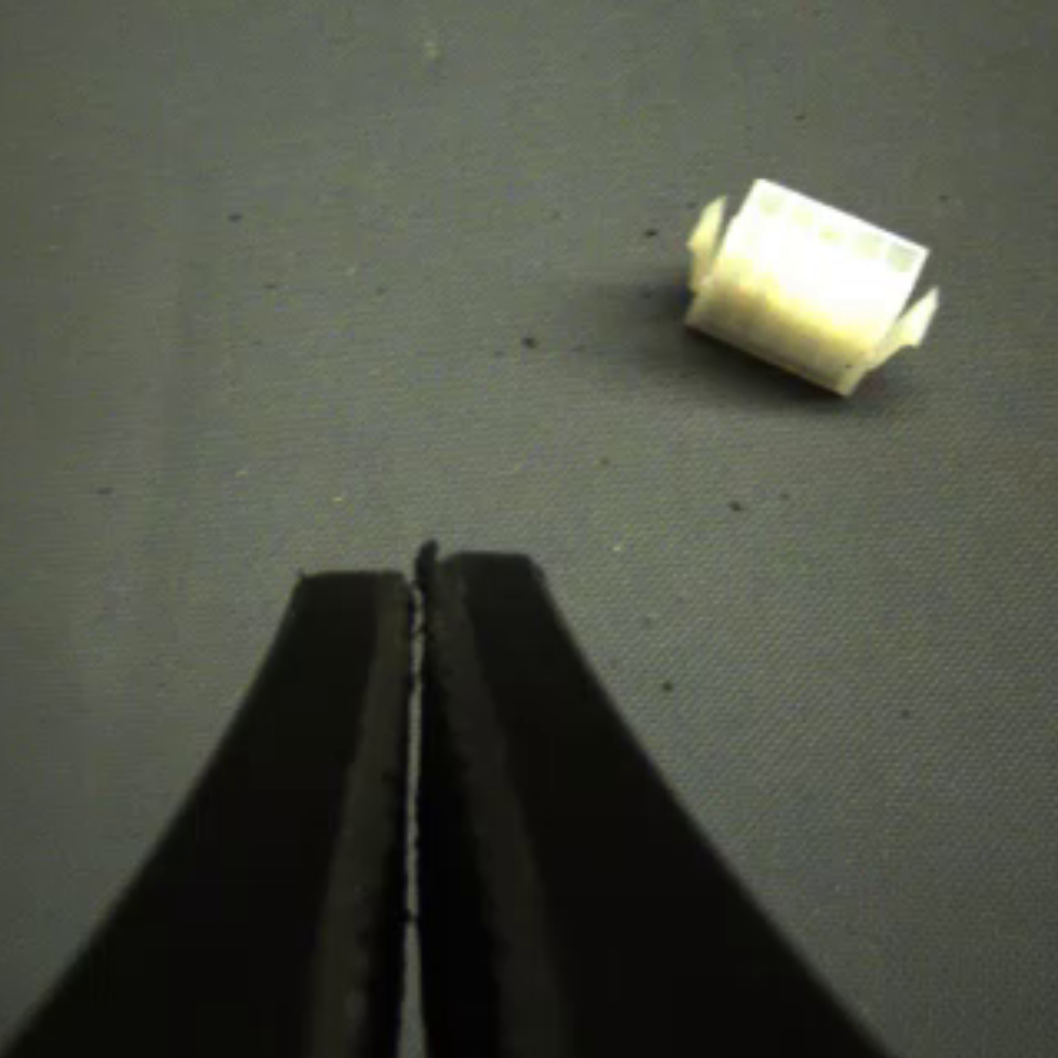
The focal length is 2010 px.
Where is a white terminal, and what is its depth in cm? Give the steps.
Position in the image: (800, 283)
Opposite edges: (692, 235), (919, 337)
Span in the image = sqrt((919 - 692)^2 + (337 - 235)^2) = 249 px
Actual span: about 2.7 cm
Depth = focal length * actual span / span in the image = 2010 * 2.7 / 249 = 21.8 cm
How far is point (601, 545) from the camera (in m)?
0.216
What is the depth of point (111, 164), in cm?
23.5
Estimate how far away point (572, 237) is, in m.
0.230
